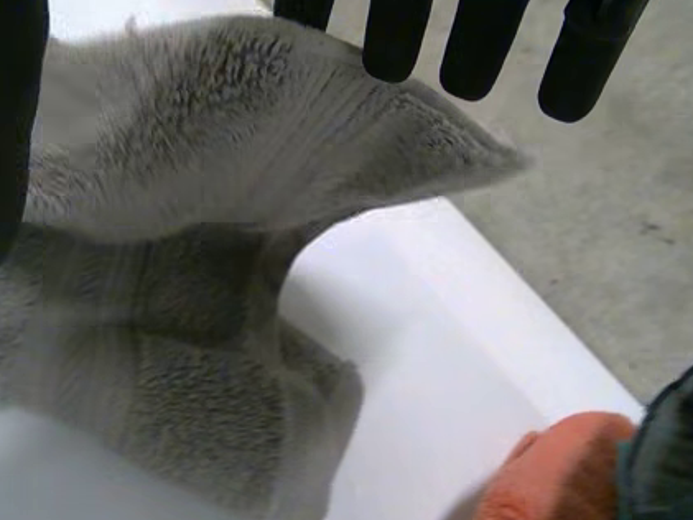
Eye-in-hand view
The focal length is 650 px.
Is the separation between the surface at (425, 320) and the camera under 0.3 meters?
No.

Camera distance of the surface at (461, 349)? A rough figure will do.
About 0.41 meters.

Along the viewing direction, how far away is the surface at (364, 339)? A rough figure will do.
About 0.34 meters.

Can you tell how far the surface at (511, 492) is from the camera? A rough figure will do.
About 0.23 meters.

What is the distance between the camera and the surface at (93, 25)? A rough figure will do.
About 0.37 meters.

